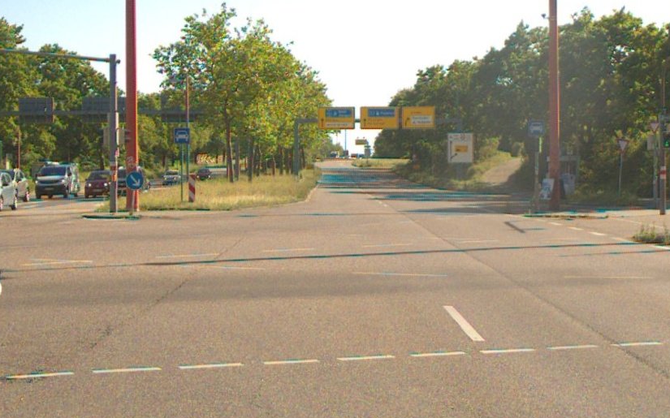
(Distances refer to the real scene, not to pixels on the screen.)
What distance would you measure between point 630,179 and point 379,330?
65.7m

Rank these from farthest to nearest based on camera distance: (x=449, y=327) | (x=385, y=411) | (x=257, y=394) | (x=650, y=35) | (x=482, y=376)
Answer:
(x=650, y=35) → (x=449, y=327) → (x=482, y=376) → (x=257, y=394) → (x=385, y=411)

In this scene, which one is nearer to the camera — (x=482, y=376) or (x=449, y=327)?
(x=482, y=376)

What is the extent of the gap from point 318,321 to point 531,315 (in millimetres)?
2403

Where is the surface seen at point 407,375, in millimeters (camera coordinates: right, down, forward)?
(564, 1235, 10273)

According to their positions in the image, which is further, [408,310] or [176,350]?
[408,310]

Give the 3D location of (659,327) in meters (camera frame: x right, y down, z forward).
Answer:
(3.35, 1.16, 13.56)

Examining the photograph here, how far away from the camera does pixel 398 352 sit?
11.5 meters

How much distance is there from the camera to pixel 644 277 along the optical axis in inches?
774

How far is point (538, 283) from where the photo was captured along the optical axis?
730 inches

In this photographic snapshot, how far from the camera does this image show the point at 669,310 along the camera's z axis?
1508 centimetres

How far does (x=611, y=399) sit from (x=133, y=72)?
40.0 m

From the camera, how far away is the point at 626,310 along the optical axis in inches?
591

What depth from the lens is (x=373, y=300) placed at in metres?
15.9

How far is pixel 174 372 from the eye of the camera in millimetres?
10374

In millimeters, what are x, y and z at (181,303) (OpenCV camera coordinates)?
(-1808, 1053, 15458)

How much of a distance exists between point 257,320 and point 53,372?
12.5 ft

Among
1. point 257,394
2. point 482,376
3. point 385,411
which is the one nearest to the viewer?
point 385,411

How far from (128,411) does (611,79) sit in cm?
6808

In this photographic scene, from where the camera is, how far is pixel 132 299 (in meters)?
16.0

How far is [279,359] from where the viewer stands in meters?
11.2

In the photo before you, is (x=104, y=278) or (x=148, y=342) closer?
(x=148, y=342)

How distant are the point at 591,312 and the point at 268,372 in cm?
555
